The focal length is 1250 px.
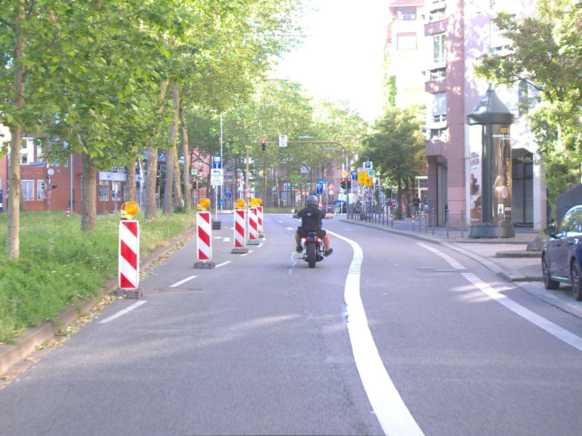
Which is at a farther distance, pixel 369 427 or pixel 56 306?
pixel 56 306

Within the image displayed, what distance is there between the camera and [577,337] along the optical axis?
554 inches

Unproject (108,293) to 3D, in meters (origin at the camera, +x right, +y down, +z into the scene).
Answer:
(-2.56, 1.05, 17.49)

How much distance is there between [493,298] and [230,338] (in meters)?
7.10

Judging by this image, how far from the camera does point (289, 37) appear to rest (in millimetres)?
54418

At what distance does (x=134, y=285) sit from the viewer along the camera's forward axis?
1888cm

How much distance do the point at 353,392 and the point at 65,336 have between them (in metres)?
4.60

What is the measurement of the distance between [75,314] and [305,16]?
39068 millimetres

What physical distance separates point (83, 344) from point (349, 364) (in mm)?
2976

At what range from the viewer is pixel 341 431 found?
817cm

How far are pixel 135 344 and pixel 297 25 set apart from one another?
41662 millimetres

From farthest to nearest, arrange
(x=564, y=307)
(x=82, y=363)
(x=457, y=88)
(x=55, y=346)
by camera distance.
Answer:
(x=457, y=88), (x=564, y=307), (x=55, y=346), (x=82, y=363)

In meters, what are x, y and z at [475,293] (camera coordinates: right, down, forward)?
(2.99, 1.21, 20.26)

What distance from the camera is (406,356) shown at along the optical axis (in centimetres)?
1217

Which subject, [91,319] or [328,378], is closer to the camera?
[328,378]

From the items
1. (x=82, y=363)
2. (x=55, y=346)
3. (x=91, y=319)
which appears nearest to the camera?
(x=82, y=363)

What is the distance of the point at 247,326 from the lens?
14.8 meters

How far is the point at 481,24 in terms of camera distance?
5484 centimetres

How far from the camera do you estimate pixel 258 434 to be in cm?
809

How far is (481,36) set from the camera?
54.8 meters

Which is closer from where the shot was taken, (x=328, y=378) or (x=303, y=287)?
(x=328, y=378)

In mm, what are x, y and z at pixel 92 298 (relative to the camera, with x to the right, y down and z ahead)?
(-2631, 1057, 16475)

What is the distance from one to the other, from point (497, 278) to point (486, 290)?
11.6 ft
